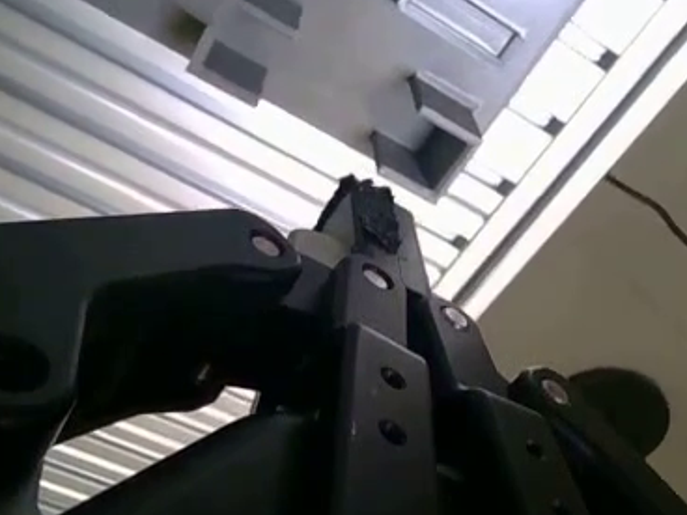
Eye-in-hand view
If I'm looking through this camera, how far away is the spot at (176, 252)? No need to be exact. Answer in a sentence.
The estimated depth of the spot at (176, 252) from the camera is 10 cm.
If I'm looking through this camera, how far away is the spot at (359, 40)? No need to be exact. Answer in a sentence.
The estimated depth of the spot at (359, 40) from the camera is 33 cm.
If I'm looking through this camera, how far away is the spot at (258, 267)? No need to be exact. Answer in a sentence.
The estimated depth of the spot at (258, 267) from the camera is 10 cm.
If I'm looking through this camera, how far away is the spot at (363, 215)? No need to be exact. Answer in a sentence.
The estimated depth of the spot at (363, 215) from the camera is 15 cm.
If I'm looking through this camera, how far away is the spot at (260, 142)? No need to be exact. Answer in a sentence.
The estimated depth of the spot at (260, 142) from the camera is 37 cm.
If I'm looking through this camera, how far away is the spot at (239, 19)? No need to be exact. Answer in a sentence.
The estimated depth of the spot at (239, 19) from the camera is 33 cm.
